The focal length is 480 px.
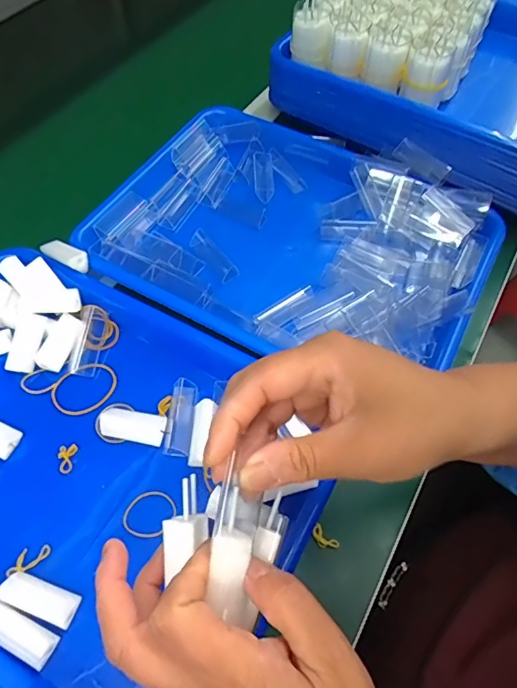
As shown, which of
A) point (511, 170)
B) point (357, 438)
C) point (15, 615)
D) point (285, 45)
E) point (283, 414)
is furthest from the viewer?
point (285, 45)

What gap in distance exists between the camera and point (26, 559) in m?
0.306

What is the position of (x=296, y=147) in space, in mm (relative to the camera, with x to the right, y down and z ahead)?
(38, -199, 480)

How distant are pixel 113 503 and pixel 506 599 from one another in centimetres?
25.6

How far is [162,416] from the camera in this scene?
35.1 cm

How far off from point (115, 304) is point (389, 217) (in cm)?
24.8

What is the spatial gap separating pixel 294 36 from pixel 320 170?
0.425 feet

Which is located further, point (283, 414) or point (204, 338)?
point (204, 338)

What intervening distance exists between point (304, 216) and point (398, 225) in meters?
0.090

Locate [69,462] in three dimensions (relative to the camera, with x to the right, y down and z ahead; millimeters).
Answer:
(-134, 84, 336)

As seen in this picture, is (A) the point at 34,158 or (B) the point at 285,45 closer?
(B) the point at 285,45

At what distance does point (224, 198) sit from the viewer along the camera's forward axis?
0.464 m

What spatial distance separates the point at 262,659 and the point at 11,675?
0.572 ft

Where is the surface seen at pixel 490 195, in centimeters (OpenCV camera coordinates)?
(21.5, -13.8, 44.0)

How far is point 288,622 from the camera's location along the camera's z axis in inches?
7.80

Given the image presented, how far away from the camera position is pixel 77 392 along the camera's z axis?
0.364 metres

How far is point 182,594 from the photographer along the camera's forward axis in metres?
0.191

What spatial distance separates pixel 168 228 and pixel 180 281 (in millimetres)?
67

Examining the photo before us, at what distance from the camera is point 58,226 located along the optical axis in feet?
2.153

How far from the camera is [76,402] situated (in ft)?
1.179

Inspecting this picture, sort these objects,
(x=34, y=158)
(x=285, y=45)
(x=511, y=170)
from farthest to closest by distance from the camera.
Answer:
(x=34, y=158) > (x=285, y=45) > (x=511, y=170)

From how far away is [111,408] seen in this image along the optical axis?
356 millimetres

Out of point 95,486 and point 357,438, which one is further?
point 95,486
